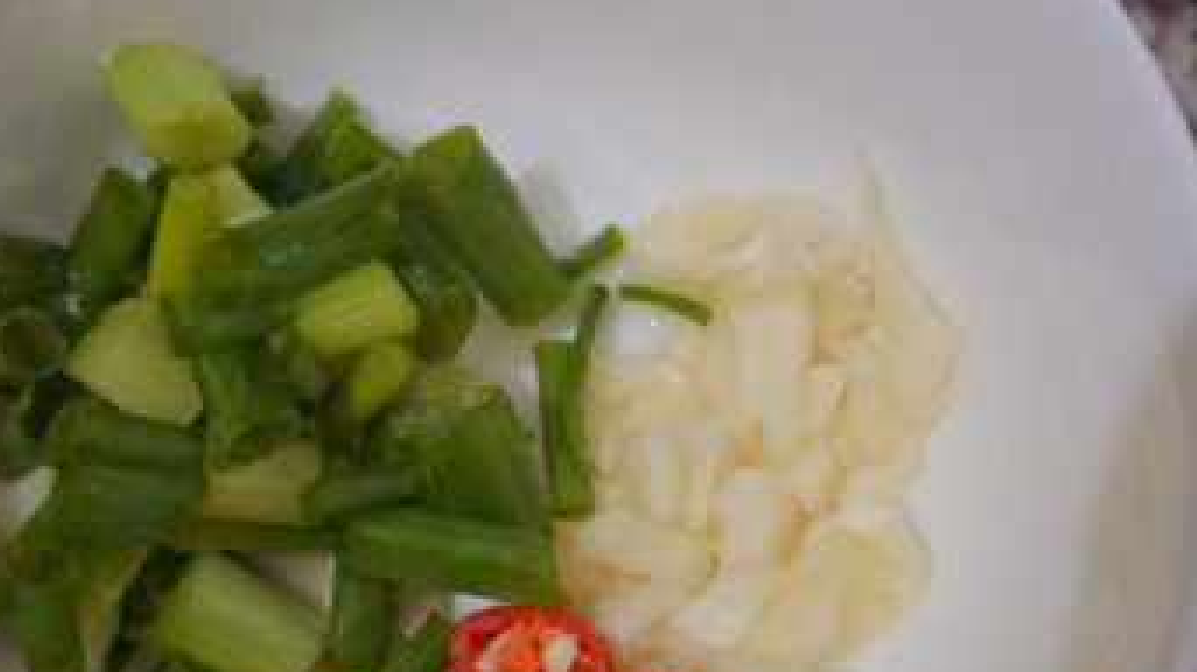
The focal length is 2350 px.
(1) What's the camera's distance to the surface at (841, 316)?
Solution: 17.1 centimeters
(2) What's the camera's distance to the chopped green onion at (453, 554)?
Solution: 16.1 centimeters
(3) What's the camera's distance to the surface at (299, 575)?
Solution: 17.2 centimeters
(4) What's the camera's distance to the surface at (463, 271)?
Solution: 17.3 centimeters
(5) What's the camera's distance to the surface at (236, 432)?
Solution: 16.1 centimeters
